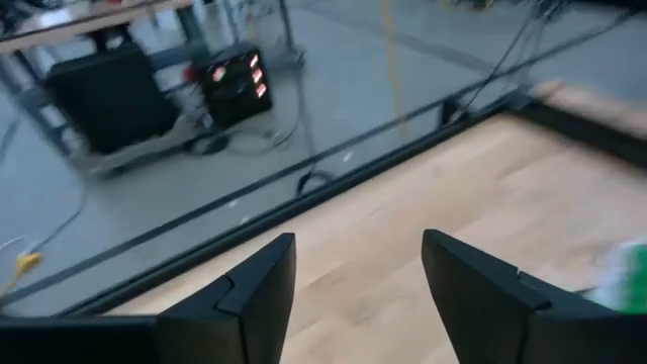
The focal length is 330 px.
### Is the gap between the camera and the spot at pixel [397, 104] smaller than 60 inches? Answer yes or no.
no

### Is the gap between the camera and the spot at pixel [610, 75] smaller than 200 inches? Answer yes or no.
yes

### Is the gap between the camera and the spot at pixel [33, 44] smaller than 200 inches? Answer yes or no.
yes

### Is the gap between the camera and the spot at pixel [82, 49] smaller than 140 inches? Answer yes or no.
yes

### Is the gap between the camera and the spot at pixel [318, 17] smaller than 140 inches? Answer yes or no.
no

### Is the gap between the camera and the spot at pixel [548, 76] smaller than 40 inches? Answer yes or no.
no

